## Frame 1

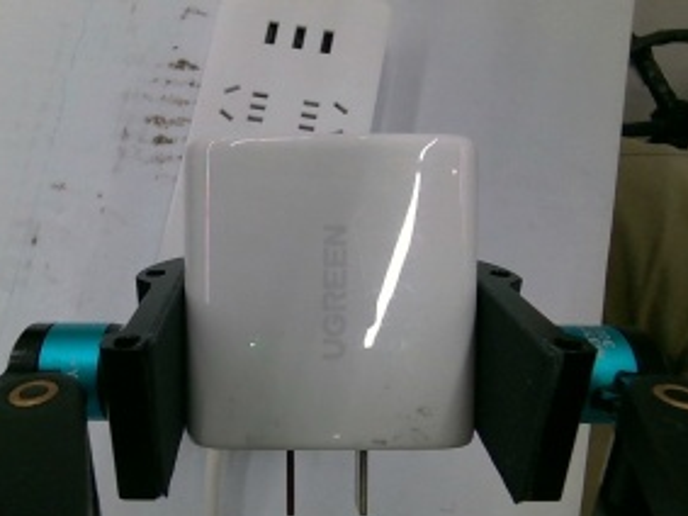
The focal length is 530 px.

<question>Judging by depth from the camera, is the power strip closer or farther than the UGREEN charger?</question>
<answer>farther</answer>
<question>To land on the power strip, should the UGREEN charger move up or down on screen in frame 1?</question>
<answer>up</answer>
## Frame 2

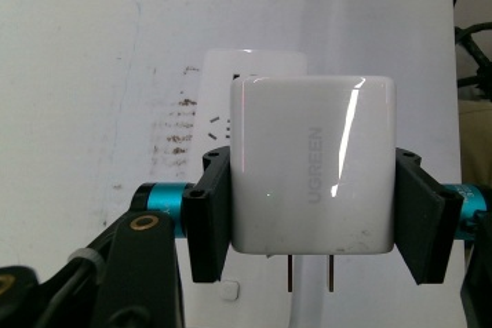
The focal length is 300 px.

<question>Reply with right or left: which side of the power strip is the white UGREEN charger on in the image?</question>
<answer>right</answer>
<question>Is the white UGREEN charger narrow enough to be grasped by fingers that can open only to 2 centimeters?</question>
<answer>no</answer>
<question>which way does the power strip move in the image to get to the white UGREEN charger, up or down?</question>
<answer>up</answer>
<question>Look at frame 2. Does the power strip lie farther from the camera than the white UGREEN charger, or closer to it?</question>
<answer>farther</answer>
